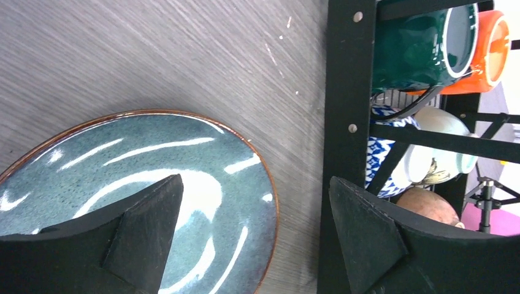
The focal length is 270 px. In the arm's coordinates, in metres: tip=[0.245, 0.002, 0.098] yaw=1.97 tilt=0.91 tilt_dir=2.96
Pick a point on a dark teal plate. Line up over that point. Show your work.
Dark teal plate: pixel (129, 148)
Going straight down, the gripper lands at: (200, 158)
Offset right in the image ~ -0.052 m
Offset up in the image ~ 0.013 m
Image right, in the arm's axes = (cos(yaw), sin(yaw)) = (cos(1.97), sin(1.97)) = (-0.389, 0.921)
Image up, in the arm's axes = (-sin(yaw), cos(yaw)) = (-0.921, -0.389)
Move = offset right * image right + offset up * image up = -0.052 * (-0.389, 0.921) + 0.013 * (-0.921, -0.389) = (0.008, -0.053) m
New position = tip + move = (0.245, 0.002) + (0.008, -0.053) = (0.253, -0.051) m
Distance to move = sqrt(0.008**2 + (-0.053)**2) = 0.054 m
Lined up before the move (within 0.02 m)? 0.054 >= 0.02, so no
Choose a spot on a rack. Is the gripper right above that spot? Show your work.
Rack: pixel (354, 15)
Going straight down, the gripper lands at: (200, 158)
Offset right in the image ~ 0.122 m
Offset up in the image ~ 0.118 m
Image right, in the arm's axes = (cos(yaw), sin(yaw)) = (cos(1.97), sin(1.97)) = (-0.389, 0.921)
Image up, in the arm's axes = (-sin(yaw), cos(yaw)) = (-0.921, -0.389)
Move = offset right * image right + offset up * image up = 0.122 * (-0.389, 0.921) + 0.118 * (-0.921, -0.389) = (-0.156, 0.066) m
New position = tip + move = (0.245, 0.002) + (-0.156, 0.066) = (0.089, 0.068) m
Distance to move = sqrt((-0.156)**2 + 0.066**2) = 0.169 m
Lined up (within 0.02 m)? 0.169 >= 0.02, so no
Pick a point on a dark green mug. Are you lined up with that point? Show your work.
Dark green mug: pixel (425, 45)
Going straight down, the gripper lands at: (200, 158)
Offset right in the image ~ 0.150 m
Offset up in the image ~ 0.089 m
Image right, in the arm's axes = (cos(yaw), sin(yaw)) = (cos(1.97), sin(1.97)) = (-0.389, 0.921)
Image up, in the arm's axes = (-sin(yaw), cos(yaw)) = (-0.921, -0.389)
Move = offset right * image right + offset up * image up = 0.150 * (-0.389, 0.921) + 0.089 * (-0.921, -0.389) = (-0.140, 0.104) m
New position = tip + move = (0.245, 0.002) + (-0.140, 0.104) = (0.105, 0.106) m
Distance to move = sqrt((-0.140)**2 + 0.104**2) = 0.174 m
Lined up (within 0.02 m)? 0.174 >= 0.02, so no
